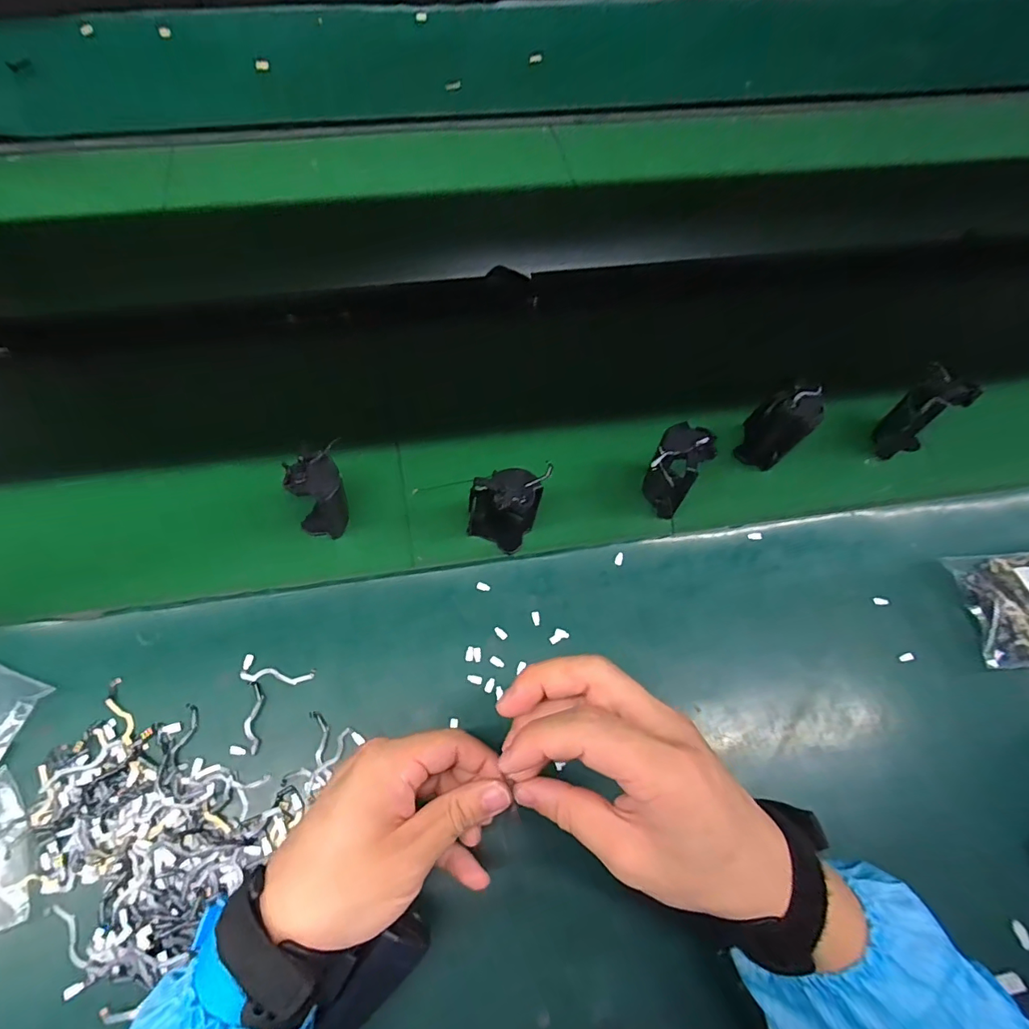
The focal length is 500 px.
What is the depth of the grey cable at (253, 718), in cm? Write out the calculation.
Opposite edges: (258, 682), (249, 754)
True size ≈ 5.2 cm
Apparent size = sqrt((258 - 249)^2 + (754 - 682)^2) = 73 px
Distance from the camera = focal length * true size / apparent size = 500 * 5.2 / 73 = 35.6 cm
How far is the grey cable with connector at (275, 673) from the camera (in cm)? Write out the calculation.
Opposite edges: (243, 660), (312, 680)
True size ≈ 5.4 cm
Apparent size = sqrt((312 - 243)^2 + (680 - 660)^2) = 72 px
Distance from the camera = focal length * true size / apparent size = 500 * 5.4 / 72 = 37.5 cm
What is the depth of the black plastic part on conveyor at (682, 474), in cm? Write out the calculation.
Opposite edges: (708, 429), (652, 509)
True size ≈ 8.2 cm
Apparent size = sqrt((708 - 652)^2 + (509 - 429)^2) = 98 px
Distance from the camera = focal length * true size / apparent size = 500 * 8.2 / 98 = 41.8 cm
